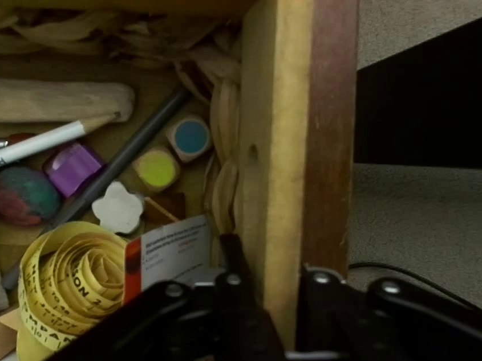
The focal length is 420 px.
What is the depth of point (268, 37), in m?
0.12
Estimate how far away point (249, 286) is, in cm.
12.5
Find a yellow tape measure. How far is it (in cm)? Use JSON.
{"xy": [71, 278], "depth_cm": 19.6}
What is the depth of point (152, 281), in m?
0.18
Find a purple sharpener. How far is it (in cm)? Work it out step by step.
Position in the image: (73, 164)
Opposite edges: (53, 183), (90, 149)
Apparent size = √((90 - 53)² + (183 - 149)²) = 50 px
Actual size ≈ 2.6 cm
Distance = focal length × actual size / apparent size = 420 × 2.6 / 50 = 21.8 cm
